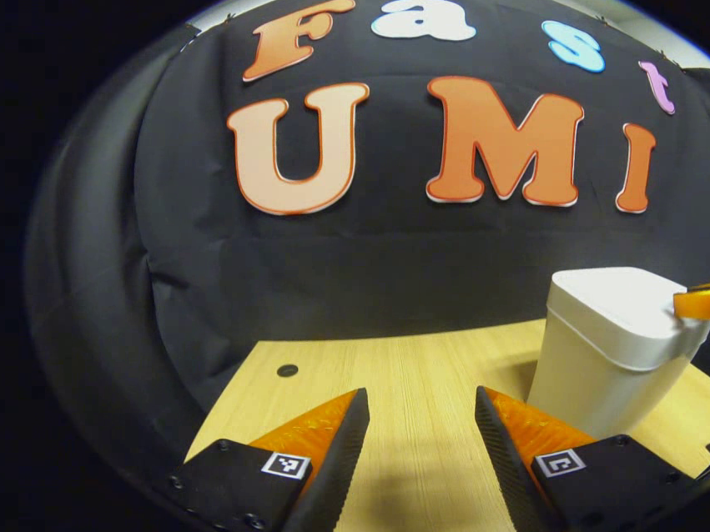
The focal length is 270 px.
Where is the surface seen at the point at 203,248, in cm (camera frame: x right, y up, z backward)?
(-34.1, 4.6, -52.4)

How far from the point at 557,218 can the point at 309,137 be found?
0.561m

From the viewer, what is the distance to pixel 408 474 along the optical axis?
10.88 inches

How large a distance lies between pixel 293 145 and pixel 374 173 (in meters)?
0.170

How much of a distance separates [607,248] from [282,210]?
805 millimetres

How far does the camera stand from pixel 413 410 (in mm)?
408

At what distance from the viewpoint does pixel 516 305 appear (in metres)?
0.575

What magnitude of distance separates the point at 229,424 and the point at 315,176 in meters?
0.576

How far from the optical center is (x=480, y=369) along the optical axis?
48.4 cm

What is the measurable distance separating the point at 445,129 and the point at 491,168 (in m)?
0.126

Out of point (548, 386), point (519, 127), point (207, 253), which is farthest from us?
point (207, 253)

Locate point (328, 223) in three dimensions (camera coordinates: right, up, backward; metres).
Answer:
(-0.055, 0.095, -0.520)

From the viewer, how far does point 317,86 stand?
1.310 feet

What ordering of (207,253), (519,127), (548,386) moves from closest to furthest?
(548,386) → (519,127) → (207,253)

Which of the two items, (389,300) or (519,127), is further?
(389,300)

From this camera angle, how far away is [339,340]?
2.157 ft

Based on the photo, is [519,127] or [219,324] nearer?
[519,127]

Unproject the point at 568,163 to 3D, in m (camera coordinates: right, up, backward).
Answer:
(0.442, 0.272, -0.401)

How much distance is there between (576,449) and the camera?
4.4 centimetres

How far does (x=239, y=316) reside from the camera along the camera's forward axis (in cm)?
61.7

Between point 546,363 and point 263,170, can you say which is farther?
point 263,170

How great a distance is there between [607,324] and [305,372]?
572 mm

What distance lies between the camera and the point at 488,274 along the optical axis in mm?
551
